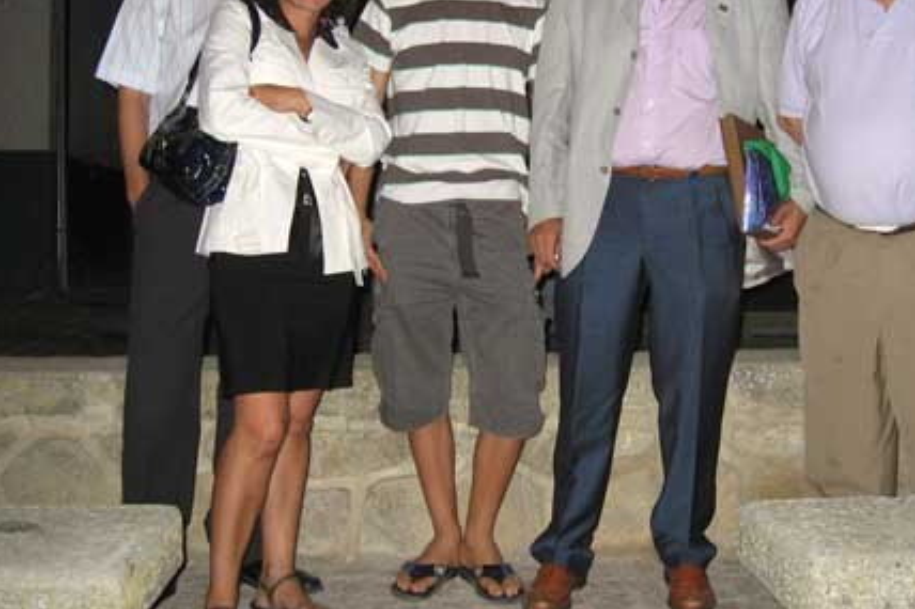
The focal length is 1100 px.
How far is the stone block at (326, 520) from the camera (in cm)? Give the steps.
Edge pixels: (326, 486), (326, 557)
Actual size ≈ 22.8 cm
Size in the image = 557 - 486 = 71 px
Depth = focal length × actual size / size in the image = 1100 × 22.8 / 71 = 353.2 cm
